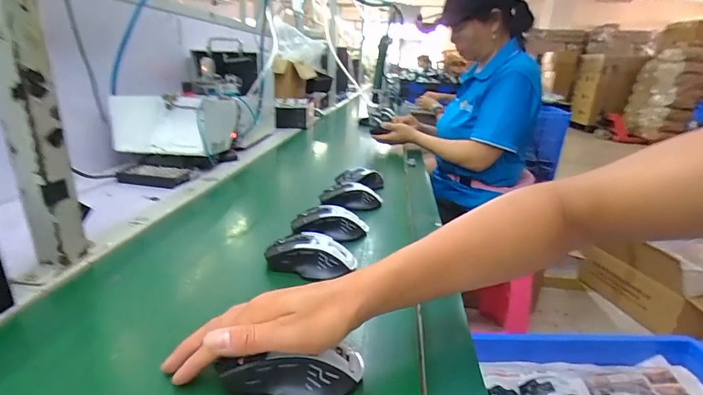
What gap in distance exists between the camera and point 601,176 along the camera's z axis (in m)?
0.330

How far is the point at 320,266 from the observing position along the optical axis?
0.461 meters

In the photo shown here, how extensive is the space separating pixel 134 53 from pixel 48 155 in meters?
0.827

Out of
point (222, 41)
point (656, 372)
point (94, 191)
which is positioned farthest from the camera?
point (222, 41)

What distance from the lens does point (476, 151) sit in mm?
1023

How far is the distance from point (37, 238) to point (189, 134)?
0.570m

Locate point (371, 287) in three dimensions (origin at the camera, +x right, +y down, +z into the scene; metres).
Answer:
(0.016, 0.071, 0.299)

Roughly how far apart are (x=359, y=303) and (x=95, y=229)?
539 mm

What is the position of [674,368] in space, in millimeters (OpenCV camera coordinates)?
(719, 380, 838)

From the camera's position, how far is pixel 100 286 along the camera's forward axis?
18.24 inches

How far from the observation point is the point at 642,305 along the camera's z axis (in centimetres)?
166.1

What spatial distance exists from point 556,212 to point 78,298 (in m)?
0.518

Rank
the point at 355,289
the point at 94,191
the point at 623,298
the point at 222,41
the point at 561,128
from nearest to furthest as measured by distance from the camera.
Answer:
the point at 355,289 < the point at 94,191 < the point at 222,41 < the point at 623,298 < the point at 561,128

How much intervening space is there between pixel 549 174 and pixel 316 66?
150.4 cm

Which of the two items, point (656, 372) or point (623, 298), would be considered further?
point (623, 298)

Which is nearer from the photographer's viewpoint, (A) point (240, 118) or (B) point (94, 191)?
(B) point (94, 191)

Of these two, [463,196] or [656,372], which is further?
[463,196]

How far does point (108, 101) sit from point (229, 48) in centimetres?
44.5

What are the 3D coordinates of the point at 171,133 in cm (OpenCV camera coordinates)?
(-45.7, -16.3, 95.5)

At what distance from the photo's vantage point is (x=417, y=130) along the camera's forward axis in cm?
114.3

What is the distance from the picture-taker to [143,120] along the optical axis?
0.910 meters

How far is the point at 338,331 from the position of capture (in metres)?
0.283

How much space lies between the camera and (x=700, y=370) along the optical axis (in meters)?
0.858
